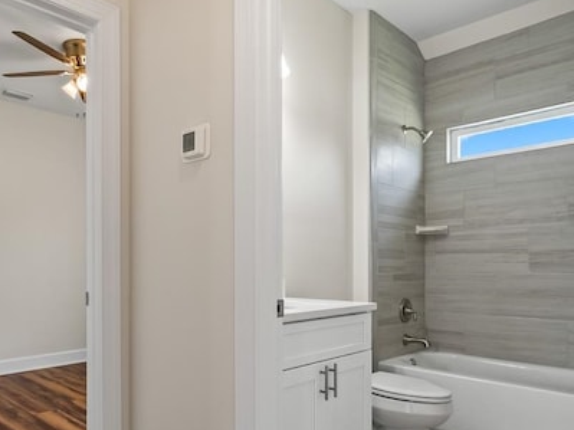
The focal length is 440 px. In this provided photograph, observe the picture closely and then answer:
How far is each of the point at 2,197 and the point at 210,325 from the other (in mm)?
3649

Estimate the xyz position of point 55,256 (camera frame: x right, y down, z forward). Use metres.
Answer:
(-2.49, 0.44, 4.40)

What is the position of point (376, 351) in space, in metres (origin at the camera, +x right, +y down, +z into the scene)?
(0.59, 0.93, 2.98)

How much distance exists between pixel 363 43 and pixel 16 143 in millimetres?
3380

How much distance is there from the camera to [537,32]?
3416 mm

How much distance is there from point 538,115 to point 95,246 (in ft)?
10.3

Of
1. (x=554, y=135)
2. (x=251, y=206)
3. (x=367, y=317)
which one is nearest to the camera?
(x=251, y=206)

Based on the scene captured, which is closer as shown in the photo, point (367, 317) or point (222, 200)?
point (222, 200)

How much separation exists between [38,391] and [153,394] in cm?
247

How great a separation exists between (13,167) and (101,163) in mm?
3162

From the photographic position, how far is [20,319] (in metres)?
4.02

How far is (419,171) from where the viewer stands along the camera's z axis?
3719 mm

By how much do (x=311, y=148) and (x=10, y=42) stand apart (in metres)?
2.30

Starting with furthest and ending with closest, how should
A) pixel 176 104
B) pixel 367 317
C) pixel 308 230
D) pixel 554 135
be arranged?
pixel 554 135 > pixel 308 230 > pixel 367 317 > pixel 176 104

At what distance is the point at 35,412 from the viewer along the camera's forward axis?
9.40 feet

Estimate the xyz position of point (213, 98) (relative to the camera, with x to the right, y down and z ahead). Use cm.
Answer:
(-26, -39, 153)

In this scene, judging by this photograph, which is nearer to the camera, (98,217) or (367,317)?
(98,217)

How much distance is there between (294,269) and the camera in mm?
2637

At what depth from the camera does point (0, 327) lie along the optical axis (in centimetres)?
386

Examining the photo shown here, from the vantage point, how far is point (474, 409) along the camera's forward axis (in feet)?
8.92

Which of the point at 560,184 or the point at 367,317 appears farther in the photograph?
the point at 560,184

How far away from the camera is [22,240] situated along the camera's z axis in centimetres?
413

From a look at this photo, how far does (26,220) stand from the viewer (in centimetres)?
419
